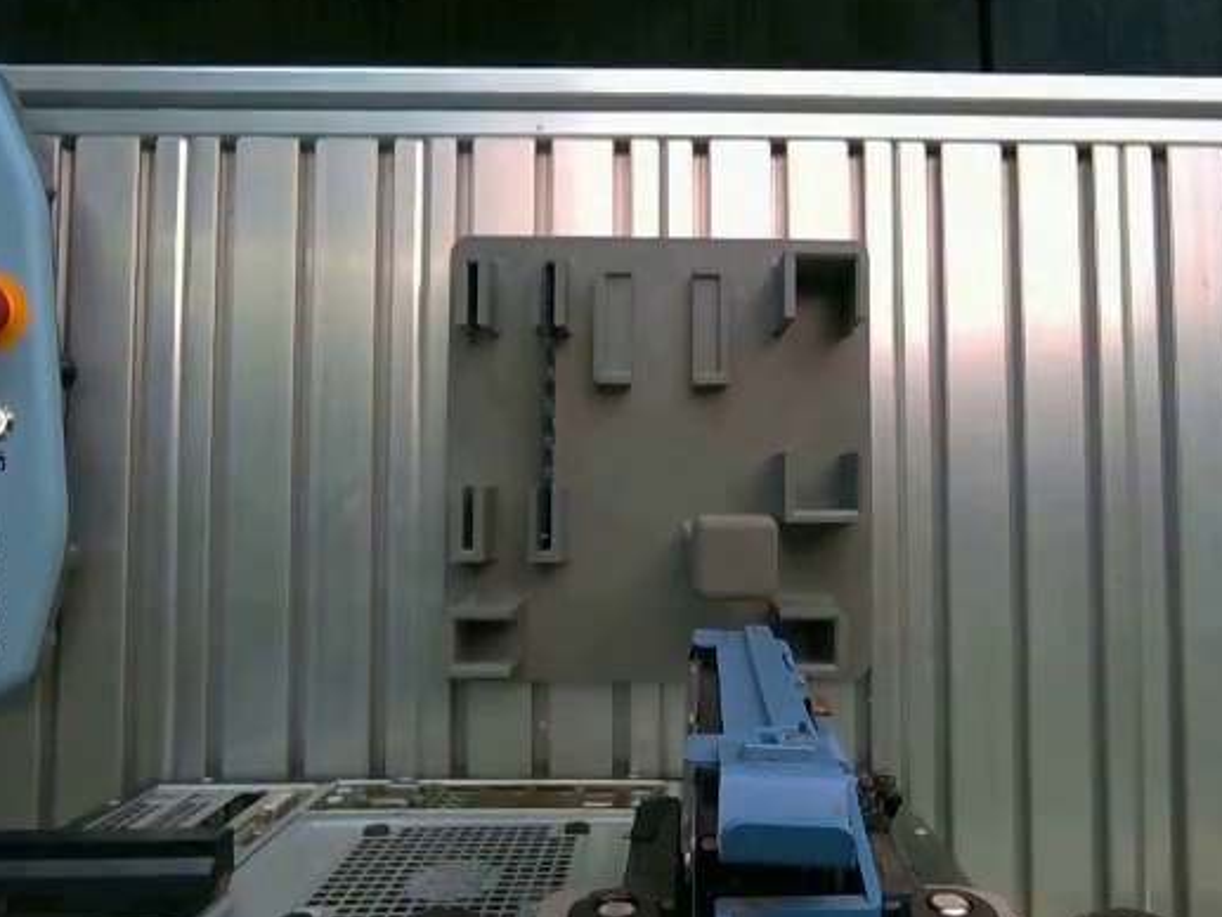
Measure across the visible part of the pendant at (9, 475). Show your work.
Physical size ≈ 27.2 cm
Endpoints: (9, 95), (9, 691)
Size in the image = 691 - 95 = 596 px
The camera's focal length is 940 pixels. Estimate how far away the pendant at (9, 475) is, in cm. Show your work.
Distance = focal length · physical size / size in the image = 940 · 27.2 / 596 = 42.9 cm
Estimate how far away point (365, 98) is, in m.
0.468
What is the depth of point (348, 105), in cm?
46.9
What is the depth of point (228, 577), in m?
0.453
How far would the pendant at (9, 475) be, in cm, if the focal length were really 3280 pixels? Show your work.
Distance = focal length · physical size / size in the image = 3280 · 27.2 / 596 = 149.7 cm
